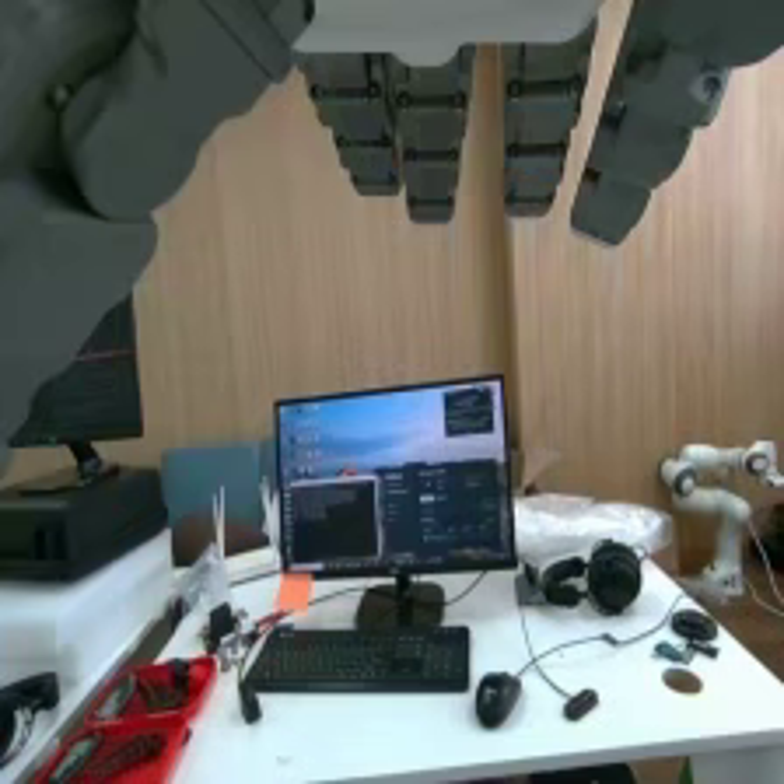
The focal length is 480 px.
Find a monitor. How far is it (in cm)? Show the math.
Pixel: (400, 484)
Opposite edges: (282, 510), (508, 491)
Size in pixels = √((508 - 282)² + (510 - 491)²) = 227 px
Real size ≈ 52.0 cm
Depth = focal length · real size / size in pixels = 480 · 52.0 / 227 = 110.0 cm
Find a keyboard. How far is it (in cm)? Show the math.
Pixel: (292, 659)
Opposite edges: (257, 659), (467, 659)
Size in pixels = 467 - 257 = 210 px
Real size ≈ 42.6 cm
Depth = focal length · real size / size in pixels = 480 · 42.6 / 210 = 97.4 cm
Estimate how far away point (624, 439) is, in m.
2.588
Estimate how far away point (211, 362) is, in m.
2.800
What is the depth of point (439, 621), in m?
1.040
